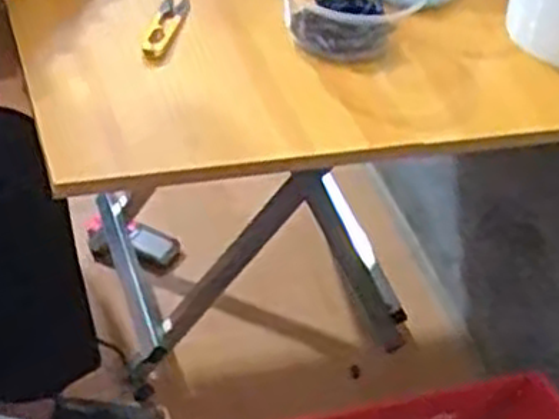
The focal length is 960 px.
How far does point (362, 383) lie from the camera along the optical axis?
1.263 meters

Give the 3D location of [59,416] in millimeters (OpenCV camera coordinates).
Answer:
(-251, 236, 1080)

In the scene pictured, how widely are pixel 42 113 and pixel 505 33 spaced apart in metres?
0.450

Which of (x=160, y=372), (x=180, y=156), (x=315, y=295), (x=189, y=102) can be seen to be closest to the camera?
(x=180, y=156)

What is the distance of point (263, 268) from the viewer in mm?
1354

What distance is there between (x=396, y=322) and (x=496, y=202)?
0.665 ft

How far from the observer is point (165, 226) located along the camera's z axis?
1363 mm

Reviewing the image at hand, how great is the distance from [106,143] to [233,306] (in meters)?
0.566

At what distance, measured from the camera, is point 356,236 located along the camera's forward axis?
1.328 meters

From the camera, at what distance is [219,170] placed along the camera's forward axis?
749 millimetres

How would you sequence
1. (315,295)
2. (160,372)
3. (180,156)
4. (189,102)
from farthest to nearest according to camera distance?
(315,295) → (160,372) → (189,102) → (180,156)

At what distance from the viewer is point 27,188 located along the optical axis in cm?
85.7

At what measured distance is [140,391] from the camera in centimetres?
118.0

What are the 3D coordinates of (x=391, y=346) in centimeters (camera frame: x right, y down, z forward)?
(14.7, 18.1, 127.0)

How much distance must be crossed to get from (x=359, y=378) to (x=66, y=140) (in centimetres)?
64.5

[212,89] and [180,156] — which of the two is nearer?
[180,156]

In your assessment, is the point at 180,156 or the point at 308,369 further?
the point at 308,369

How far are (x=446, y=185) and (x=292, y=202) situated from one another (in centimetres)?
33.9

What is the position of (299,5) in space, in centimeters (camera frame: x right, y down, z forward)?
(1.8, -18.2, 86.9)

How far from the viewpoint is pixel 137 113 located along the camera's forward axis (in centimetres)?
77.0

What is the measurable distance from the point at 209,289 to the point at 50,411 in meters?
0.234

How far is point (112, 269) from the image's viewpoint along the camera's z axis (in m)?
1.348

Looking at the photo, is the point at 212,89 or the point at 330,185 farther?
the point at 330,185
